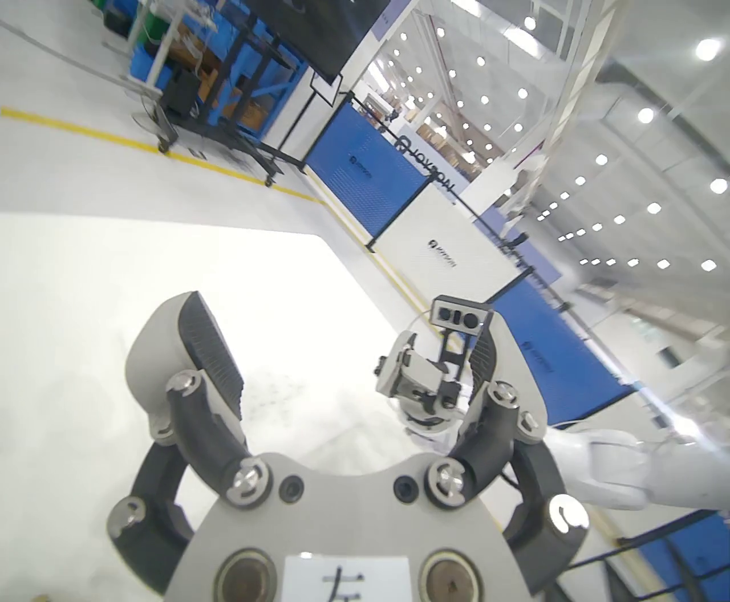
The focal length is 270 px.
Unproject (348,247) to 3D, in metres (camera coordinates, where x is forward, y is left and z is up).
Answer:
(3.074, 0.068, 0.606)

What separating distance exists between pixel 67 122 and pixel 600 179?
6.852 m

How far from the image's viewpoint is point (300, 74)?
269.7 centimetres

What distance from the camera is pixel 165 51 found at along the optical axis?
2090 mm

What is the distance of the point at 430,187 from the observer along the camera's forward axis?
3093 mm

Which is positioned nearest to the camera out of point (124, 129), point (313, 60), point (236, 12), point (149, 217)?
point (149, 217)

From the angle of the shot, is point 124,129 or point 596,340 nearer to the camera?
point 124,129

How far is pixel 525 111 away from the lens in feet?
15.595

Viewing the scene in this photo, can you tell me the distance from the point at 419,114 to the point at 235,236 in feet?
22.117

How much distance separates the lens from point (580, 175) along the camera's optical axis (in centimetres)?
481.9

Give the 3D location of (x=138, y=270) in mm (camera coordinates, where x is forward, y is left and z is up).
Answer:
(336, 275, 39)

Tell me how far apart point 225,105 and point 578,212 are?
6.424 meters

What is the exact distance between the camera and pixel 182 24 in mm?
2266

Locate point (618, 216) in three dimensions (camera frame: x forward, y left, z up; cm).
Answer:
(473.1, -488.4, 157.4)

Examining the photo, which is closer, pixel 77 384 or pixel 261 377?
pixel 77 384

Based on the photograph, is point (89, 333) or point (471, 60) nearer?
point (89, 333)

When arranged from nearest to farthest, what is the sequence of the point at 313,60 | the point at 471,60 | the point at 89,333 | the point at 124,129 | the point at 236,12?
the point at 89,333
the point at 124,129
the point at 313,60
the point at 236,12
the point at 471,60

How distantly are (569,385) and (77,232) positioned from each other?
3.827 m

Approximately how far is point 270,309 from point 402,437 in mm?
339

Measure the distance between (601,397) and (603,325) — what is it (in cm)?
325.3

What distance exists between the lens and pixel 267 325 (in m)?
0.436

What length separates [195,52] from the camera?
2.298m

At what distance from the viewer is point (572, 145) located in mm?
4475
